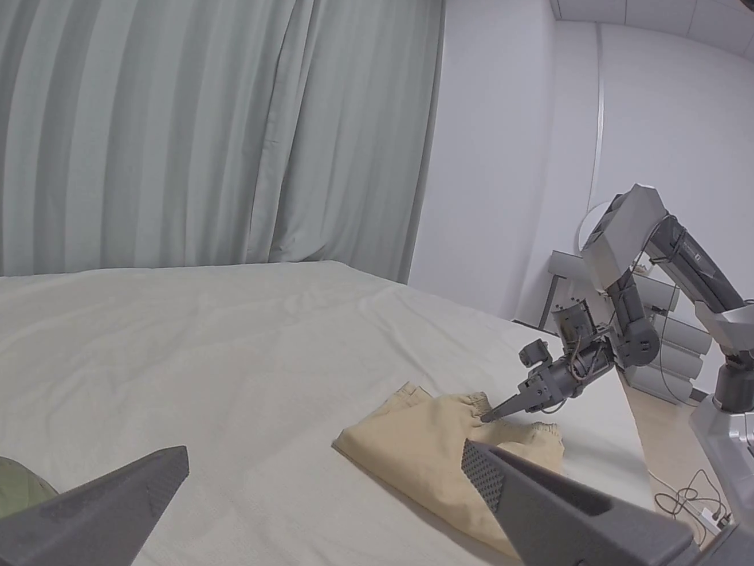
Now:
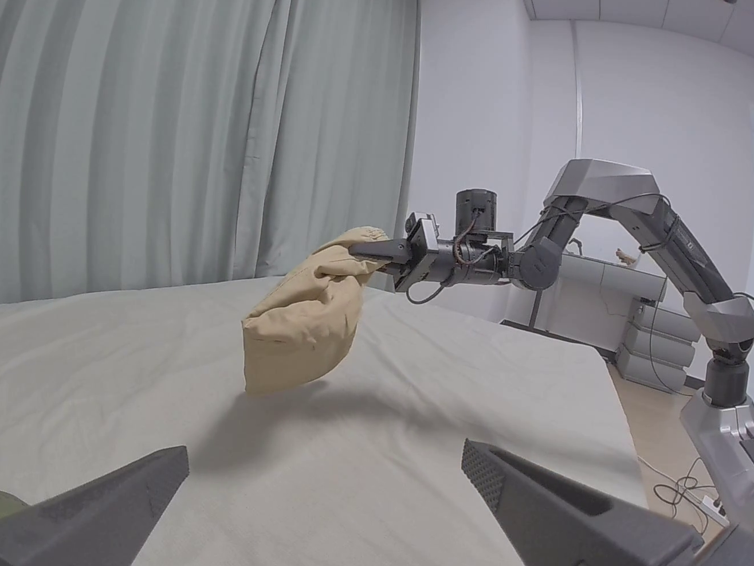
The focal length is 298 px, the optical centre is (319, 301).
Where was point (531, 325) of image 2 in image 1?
[542, 325]
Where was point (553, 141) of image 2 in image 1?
[573, 143]
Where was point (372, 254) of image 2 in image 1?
moved
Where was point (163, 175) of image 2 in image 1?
[182, 154]
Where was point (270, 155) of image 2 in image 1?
[289, 140]
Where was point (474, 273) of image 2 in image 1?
moved
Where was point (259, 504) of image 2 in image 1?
[271, 481]
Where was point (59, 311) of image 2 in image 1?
[72, 285]
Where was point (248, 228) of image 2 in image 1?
[264, 212]
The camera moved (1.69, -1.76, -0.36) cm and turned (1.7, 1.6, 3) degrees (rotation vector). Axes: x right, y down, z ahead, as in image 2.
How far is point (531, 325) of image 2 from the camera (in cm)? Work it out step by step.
In image 1: (542, 325)
Lens distortion: too large to triangulate
Depth by eye ≈ 215.1 cm
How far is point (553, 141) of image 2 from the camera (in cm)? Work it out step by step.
In image 1: (573, 143)
Lens distortion: too large to triangulate
Depth by eye ≈ 186.1 cm
